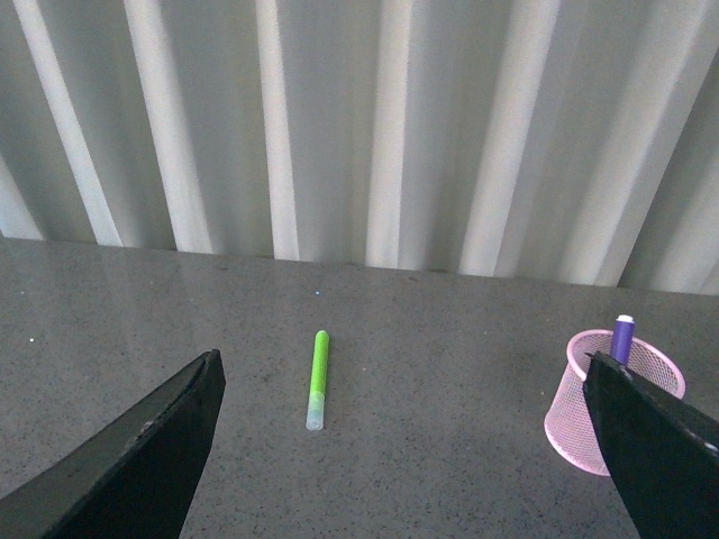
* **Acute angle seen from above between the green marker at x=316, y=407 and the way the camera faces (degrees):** 2
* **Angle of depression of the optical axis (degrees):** 30
